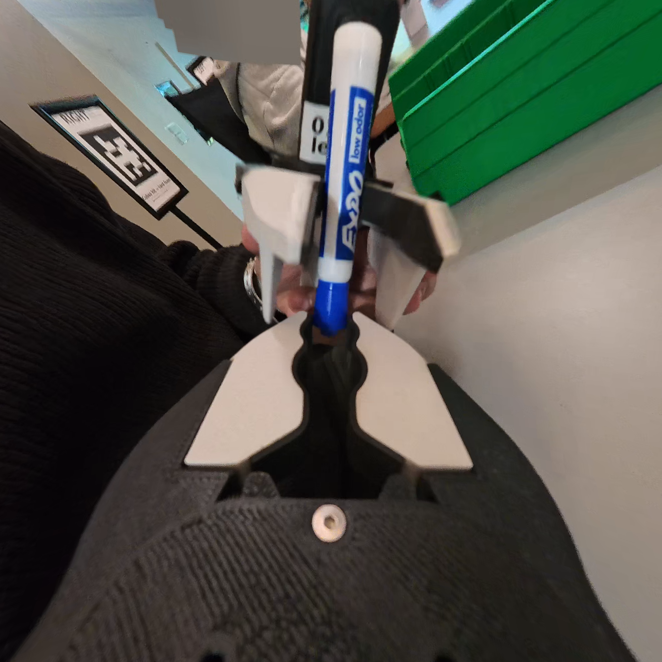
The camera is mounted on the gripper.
how far is the point at 247,201 from the point at 134,12 in real life
I need it in cm. Roughly is fine. Format: JSON
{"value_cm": 592}
how far is the point at 555,40 from the point at 589,146 in real life
I need it in cm. Roughly is fine. Format: JSON
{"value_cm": 8}
how far is the point at 154,149 from the point at 621,567 in real life
I need it in cm. Roughly is fine. Format: JSON
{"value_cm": 426}
What depth does the camera see the point at 589,146 at? I need it in cm. Roughly is fine. Format: JSON
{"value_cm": 22}
Check which of the point at 555,40 and the point at 154,149 is farther from the camera. Format: JSON
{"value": "point at 154,149"}
Which is the more faraway one, the point at 621,567 or the point at 134,12? Format: JSON
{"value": "point at 134,12"}
Tell me how far into the scene the point at 372,451 sits, measured from the camera. I need it in cm. Roughly is fine. Format: JSON
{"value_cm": 7}
